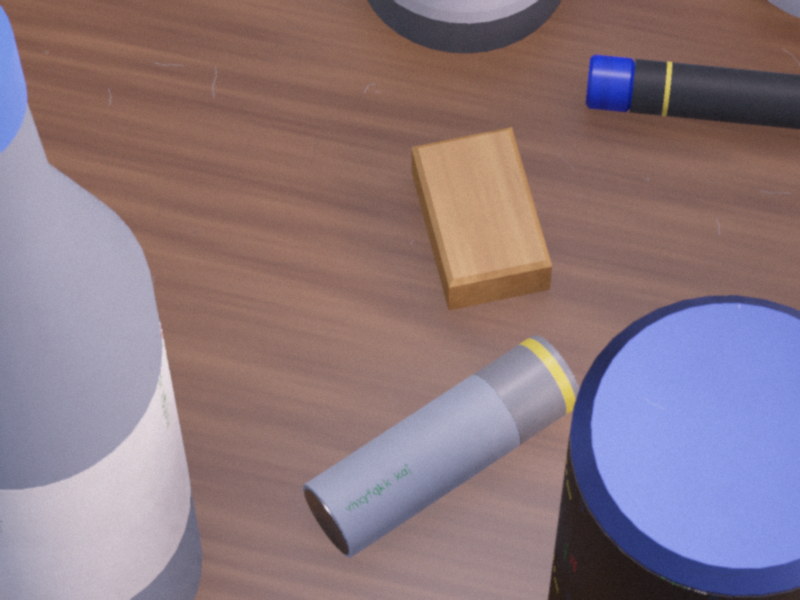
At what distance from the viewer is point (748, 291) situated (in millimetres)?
673

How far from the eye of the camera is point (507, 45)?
707mm

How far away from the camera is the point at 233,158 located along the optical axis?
69.2 centimetres

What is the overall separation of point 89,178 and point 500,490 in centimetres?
13.9

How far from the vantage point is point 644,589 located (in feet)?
1.712

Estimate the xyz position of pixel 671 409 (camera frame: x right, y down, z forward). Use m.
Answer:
(0.054, 0.022, 0.523)

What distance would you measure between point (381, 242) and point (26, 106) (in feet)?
0.772

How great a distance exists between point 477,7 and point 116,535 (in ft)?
0.647

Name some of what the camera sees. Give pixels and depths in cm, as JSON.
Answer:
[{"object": "block", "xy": [480, 218], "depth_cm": 66.5}]

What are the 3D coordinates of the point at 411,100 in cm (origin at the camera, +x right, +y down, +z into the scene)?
(0.3, -5.3, 70.0)

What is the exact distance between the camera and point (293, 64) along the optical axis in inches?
27.76

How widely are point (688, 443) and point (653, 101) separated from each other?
0.186 metres

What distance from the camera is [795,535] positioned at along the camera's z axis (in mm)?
511

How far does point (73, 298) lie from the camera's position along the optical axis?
489mm

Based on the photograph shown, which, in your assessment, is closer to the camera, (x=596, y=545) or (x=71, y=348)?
(x=71, y=348)

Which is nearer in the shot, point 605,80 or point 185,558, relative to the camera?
point 185,558

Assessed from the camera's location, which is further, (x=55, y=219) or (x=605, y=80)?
(x=605, y=80)

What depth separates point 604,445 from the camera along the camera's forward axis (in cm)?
52.0
